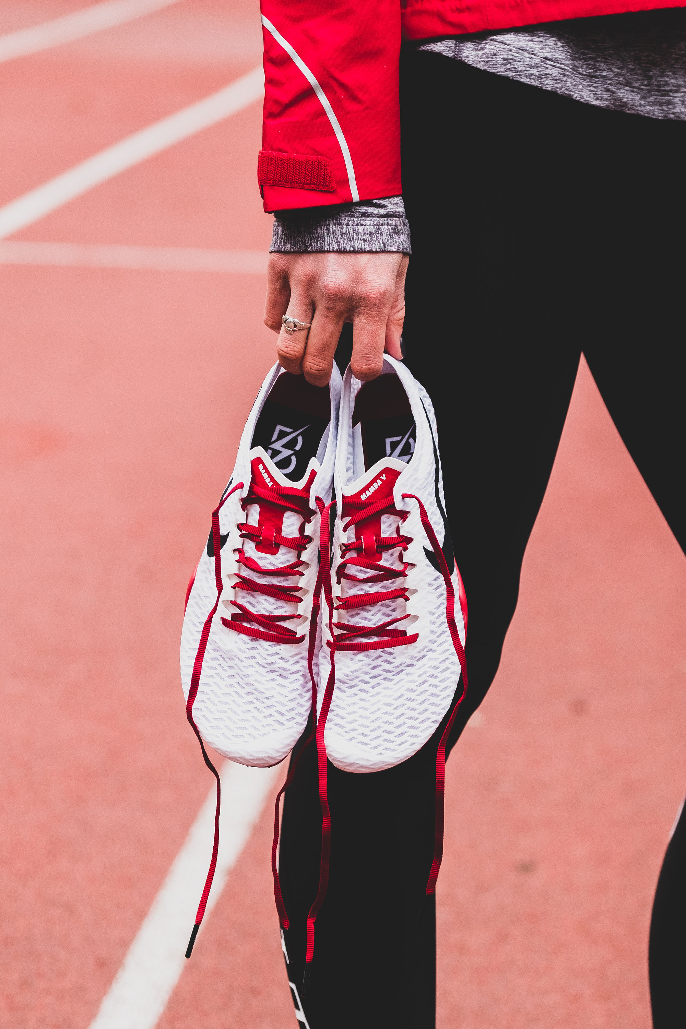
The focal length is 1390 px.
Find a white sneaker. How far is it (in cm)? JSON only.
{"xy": [389, 578], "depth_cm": 85.9}
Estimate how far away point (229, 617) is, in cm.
87.0
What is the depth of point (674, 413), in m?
0.835
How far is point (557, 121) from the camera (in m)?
0.803
